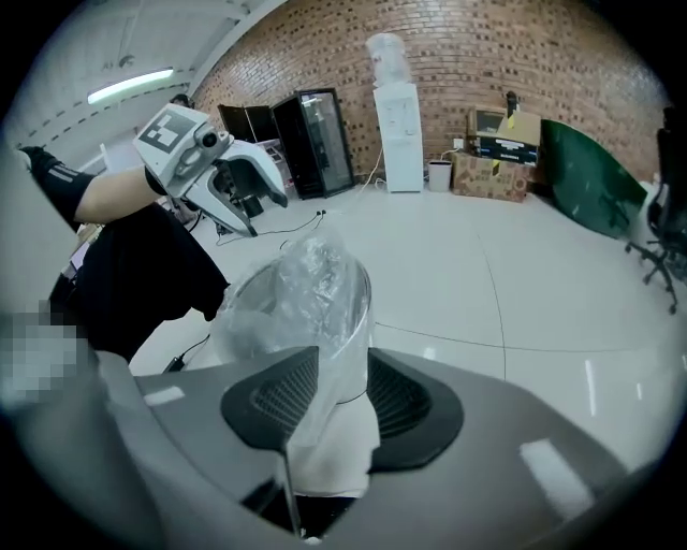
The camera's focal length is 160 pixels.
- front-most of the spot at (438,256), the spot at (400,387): The spot at (400,387)
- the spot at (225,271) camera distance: 0.984 m
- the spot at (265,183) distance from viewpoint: 0.168 m
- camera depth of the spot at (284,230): 1.207 m
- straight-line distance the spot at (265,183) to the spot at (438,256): 0.693 m
